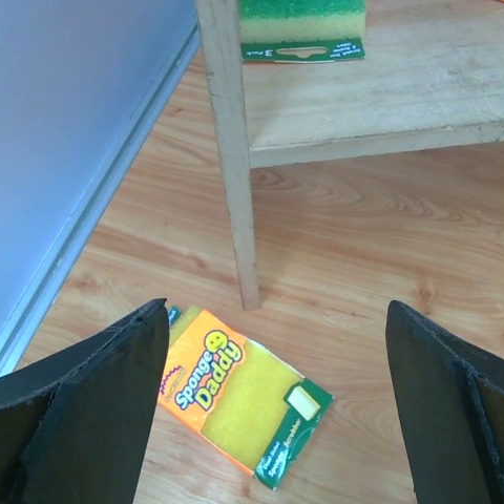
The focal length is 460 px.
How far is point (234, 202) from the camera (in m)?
0.253
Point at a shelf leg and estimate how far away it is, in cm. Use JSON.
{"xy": [243, 210], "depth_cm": 26.1}
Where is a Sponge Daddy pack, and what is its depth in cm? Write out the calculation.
Position in the image: (243, 394)
Edge pixels: (202, 437), (265, 348)
Size in the image = √((265 − 202)² + (437 − 348)²) = 109 px
Physical size ≈ 7.2 cm
Depth = focal length × physical size ÷ size in the image = 460 × 7.2 ÷ 109 = 30.4 cm
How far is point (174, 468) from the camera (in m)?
0.346
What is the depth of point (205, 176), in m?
0.473
